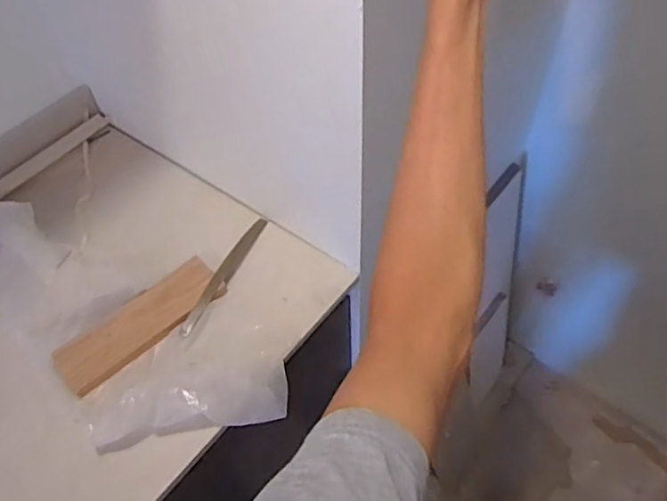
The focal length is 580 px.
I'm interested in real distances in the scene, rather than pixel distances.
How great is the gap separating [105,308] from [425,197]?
54.8cm

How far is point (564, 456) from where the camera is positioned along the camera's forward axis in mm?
1612

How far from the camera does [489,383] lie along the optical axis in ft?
5.43

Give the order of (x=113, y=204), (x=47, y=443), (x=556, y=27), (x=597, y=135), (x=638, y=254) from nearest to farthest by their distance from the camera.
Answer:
(x=47, y=443) < (x=113, y=204) < (x=556, y=27) < (x=597, y=135) < (x=638, y=254)

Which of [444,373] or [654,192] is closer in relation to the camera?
[444,373]

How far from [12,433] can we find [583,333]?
4.577 ft

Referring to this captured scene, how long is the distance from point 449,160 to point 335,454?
190 millimetres

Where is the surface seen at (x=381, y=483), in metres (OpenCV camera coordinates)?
(0.025, 0.120, 0.299)

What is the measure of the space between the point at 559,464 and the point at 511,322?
405mm

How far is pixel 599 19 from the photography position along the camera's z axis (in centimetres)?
99.9

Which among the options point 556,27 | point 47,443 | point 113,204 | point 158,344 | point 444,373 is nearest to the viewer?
point 444,373

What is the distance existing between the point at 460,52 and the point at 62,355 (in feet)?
2.08

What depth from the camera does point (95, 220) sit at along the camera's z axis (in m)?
0.91

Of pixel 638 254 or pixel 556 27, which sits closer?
pixel 556 27

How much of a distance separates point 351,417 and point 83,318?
1.804 ft

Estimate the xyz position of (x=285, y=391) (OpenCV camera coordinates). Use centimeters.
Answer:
(-6.0, 17.5, 71.4)

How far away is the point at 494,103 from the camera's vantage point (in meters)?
1.20

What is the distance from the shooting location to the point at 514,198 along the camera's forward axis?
134.9cm

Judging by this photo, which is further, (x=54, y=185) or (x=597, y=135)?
(x=597, y=135)

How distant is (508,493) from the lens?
1556 millimetres

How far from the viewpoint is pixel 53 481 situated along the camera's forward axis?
0.65 meters

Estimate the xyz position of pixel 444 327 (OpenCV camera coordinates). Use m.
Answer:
(0.072, 0.050, 0.377)

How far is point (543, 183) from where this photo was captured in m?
1.30
